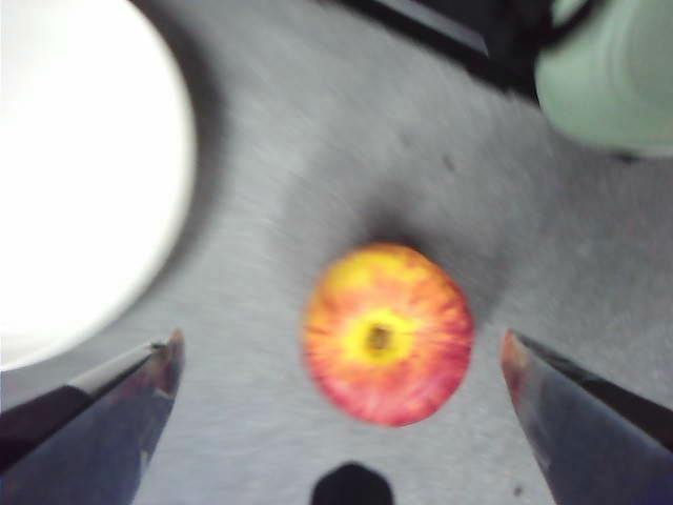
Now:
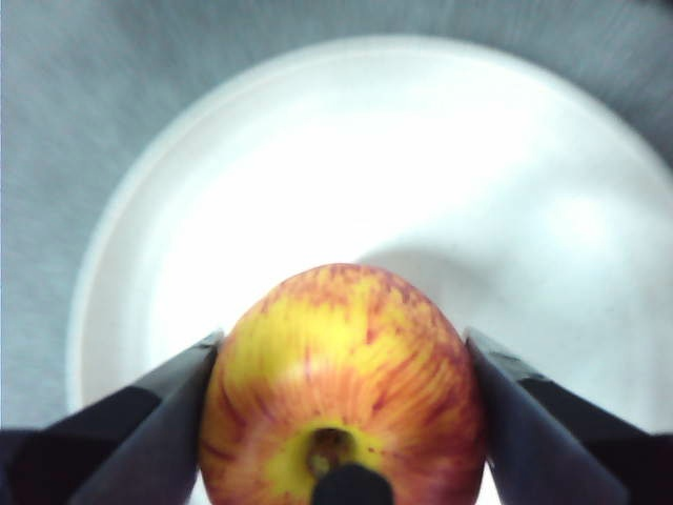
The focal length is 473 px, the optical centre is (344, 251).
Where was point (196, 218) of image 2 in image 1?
out of view
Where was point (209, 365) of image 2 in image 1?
on the gripper
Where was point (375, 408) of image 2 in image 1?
moved
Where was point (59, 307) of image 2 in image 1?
out of view
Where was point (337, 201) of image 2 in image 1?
out of view
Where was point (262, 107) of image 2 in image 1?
out of view
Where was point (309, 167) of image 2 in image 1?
out of view
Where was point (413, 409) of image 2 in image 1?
moved
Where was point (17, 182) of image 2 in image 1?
out of view
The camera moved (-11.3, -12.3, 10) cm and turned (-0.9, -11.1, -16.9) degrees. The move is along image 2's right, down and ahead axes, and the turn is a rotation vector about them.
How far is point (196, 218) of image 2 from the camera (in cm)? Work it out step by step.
Same point in image 1: out of view, so can't triangulate
Depth ≈ 17.1 cm
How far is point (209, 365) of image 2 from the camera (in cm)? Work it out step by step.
Same point in image 1: it moves with the camera, so can't triangulate
Depth ≈ 10.9 cm
